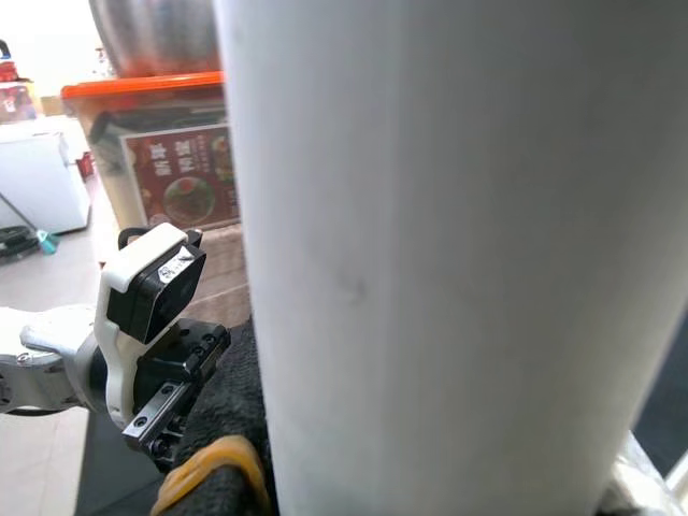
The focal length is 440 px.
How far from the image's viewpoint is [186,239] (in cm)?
20.8

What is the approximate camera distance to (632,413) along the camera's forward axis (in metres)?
0.062

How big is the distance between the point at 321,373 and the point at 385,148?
31 mm

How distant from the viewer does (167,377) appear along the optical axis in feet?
0.724

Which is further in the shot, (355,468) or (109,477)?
(109,477)

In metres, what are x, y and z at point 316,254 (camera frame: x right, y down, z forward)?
(-0.003, 0.000, 0.052)

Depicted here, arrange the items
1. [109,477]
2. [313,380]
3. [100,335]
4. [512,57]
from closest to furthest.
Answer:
[512,57] → [313,380] → [100,335] → [109,477]

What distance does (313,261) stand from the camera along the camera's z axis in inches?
2.09

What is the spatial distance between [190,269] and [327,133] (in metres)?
0.177

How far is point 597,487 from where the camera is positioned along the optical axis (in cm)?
6.4

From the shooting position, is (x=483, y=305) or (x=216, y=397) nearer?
(x=483, y=305)

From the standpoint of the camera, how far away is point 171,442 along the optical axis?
0.662 feet

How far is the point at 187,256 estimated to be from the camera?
0.671ft

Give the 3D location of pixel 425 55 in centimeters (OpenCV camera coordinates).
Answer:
(0.8, -1.8, 4.0)

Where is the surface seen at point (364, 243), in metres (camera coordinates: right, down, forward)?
(0.002, -0.001, 0.049)

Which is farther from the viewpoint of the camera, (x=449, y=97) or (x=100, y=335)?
(x=100, y=335)

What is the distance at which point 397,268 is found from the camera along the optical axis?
0.049 meters

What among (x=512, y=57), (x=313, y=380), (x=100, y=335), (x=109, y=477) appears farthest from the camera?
(x=109, y=477)

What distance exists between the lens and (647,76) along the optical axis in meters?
0.040

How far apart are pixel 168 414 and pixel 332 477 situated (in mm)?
167

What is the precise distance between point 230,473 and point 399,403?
0.026m
